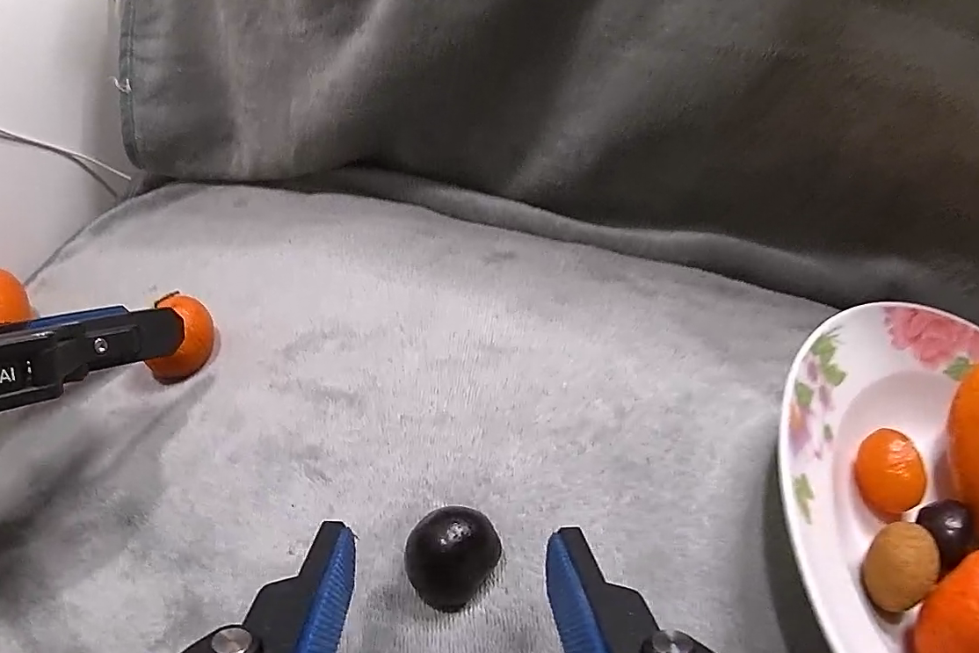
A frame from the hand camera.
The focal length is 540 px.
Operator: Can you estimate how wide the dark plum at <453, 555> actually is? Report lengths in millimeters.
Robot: My estimate is 27 mm.
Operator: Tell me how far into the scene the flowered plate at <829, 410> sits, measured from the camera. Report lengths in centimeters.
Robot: About 14 cm.
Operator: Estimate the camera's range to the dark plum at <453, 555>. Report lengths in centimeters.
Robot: Roughly 13 cm.
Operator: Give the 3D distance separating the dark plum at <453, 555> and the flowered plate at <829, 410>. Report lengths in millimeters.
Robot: They're about 124 mm apart.
